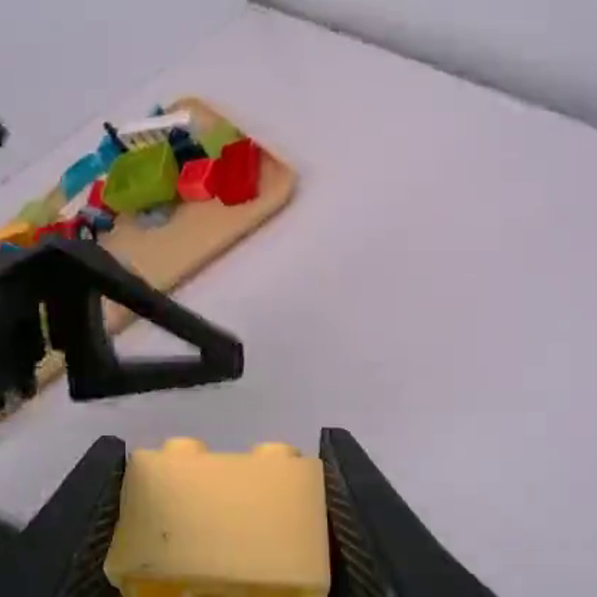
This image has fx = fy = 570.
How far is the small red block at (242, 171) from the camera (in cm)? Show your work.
Actual size ~ 3.8 cm
Edge pixels: (218, 171), (260, 171)
Size in the image = 260 - 218 = 42 px
Depth = focal length * actual size / size in the image = 570 * 3.8 / 42 = 51.6 cm
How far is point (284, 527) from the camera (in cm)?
8.0
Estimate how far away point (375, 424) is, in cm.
32.6
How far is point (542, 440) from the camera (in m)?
0.283
